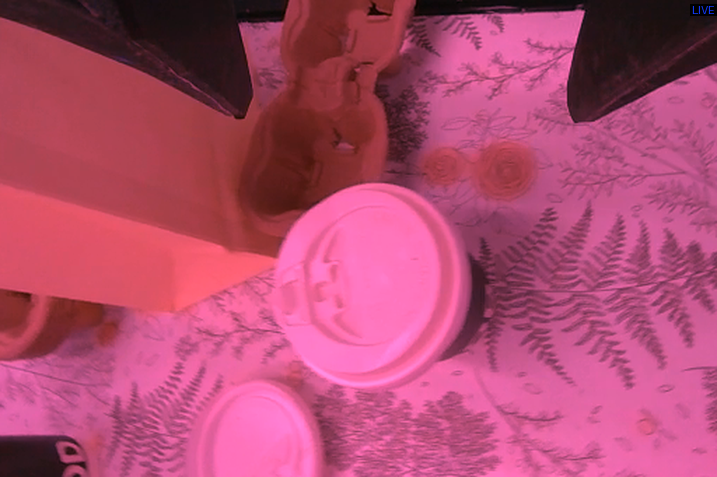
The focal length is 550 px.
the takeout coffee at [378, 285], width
86 mm
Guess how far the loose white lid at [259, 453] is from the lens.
340 mm
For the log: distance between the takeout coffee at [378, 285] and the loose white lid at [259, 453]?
187 mm
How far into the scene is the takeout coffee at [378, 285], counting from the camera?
230 mm
